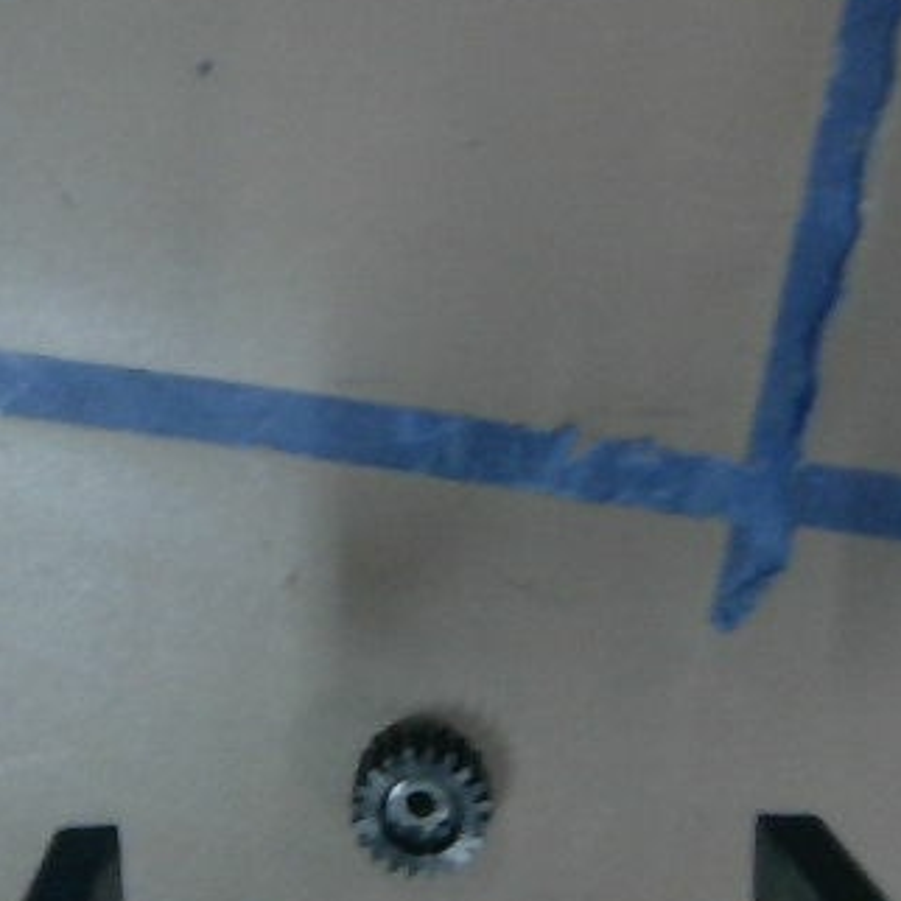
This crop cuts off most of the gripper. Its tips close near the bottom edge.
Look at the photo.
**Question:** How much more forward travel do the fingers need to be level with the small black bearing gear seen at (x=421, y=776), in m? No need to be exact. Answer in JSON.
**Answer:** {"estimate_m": 0.04}

